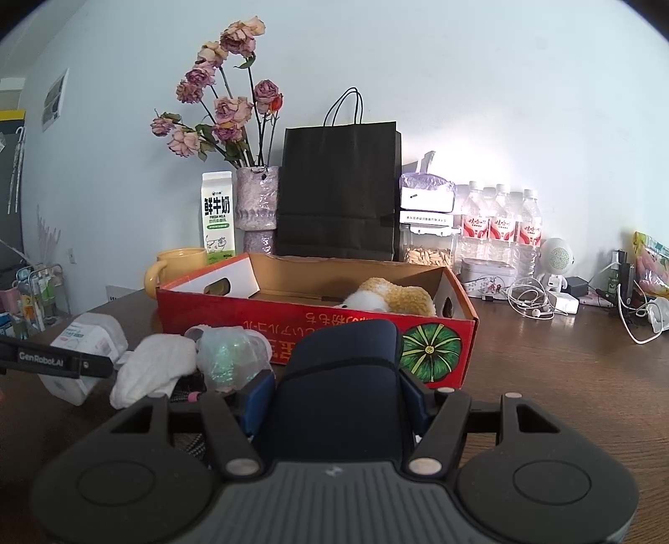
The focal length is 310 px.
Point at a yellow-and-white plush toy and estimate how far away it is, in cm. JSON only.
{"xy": [377, 295], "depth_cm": 36.7}
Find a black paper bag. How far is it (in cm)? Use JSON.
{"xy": [340, 174], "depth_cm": 59.9}
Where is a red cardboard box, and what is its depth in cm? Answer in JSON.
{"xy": [440, 350], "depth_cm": 25.4}
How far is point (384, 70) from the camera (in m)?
0.58
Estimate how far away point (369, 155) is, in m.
0.56
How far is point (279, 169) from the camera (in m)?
0.65
